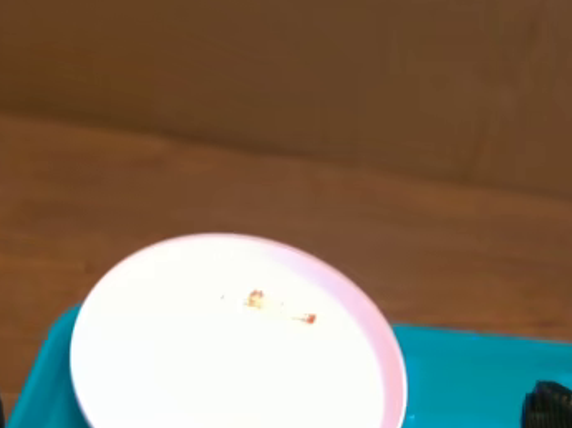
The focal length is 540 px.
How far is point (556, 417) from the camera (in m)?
0.086
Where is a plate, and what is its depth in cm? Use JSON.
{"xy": [236, 360], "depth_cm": 31.8}
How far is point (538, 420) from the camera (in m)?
0.091
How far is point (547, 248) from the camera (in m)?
0.539
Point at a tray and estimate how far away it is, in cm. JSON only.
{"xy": [476, 372], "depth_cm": 35.9}
